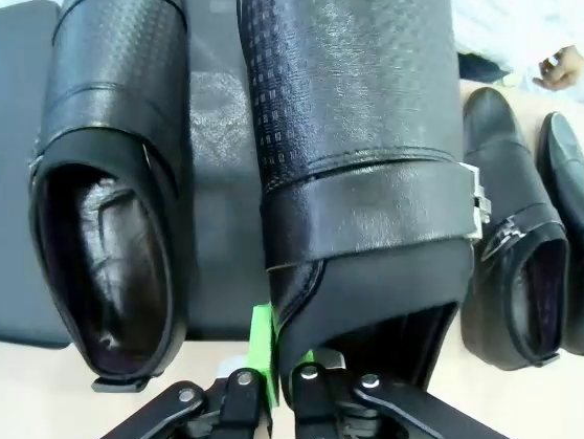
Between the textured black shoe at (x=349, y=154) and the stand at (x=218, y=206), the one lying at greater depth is the stand.
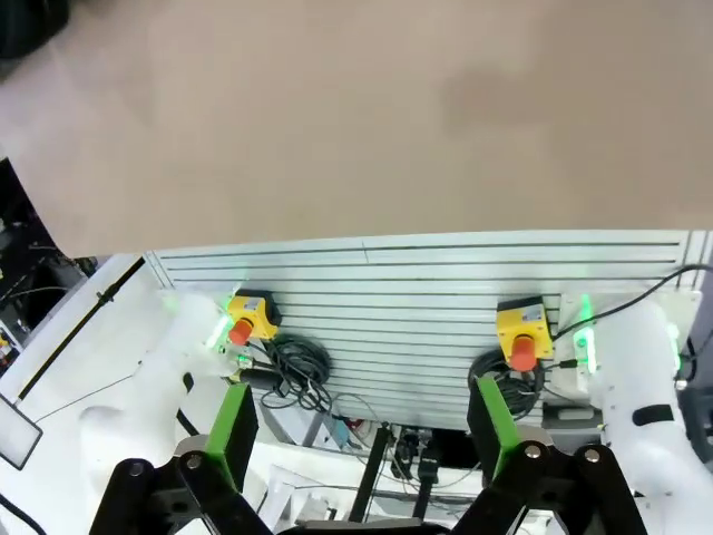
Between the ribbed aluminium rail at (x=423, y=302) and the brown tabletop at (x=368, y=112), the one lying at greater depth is the ribbed aluminium rail.
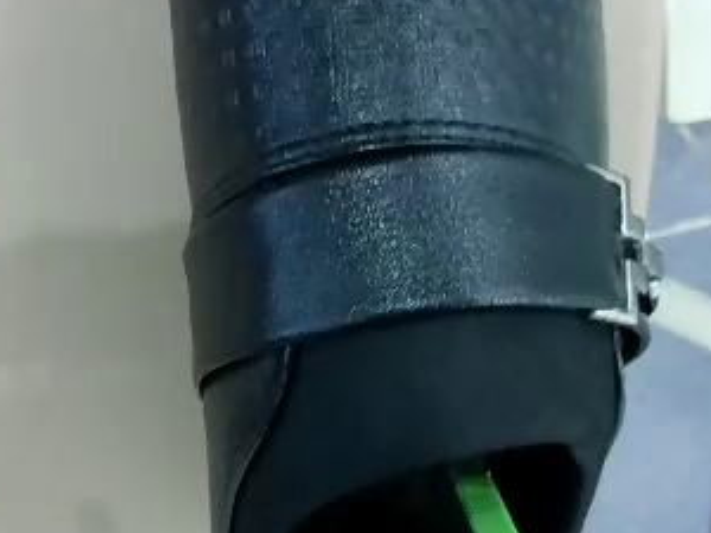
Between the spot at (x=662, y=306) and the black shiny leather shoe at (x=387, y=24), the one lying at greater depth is the spot at (x=662, y=306).
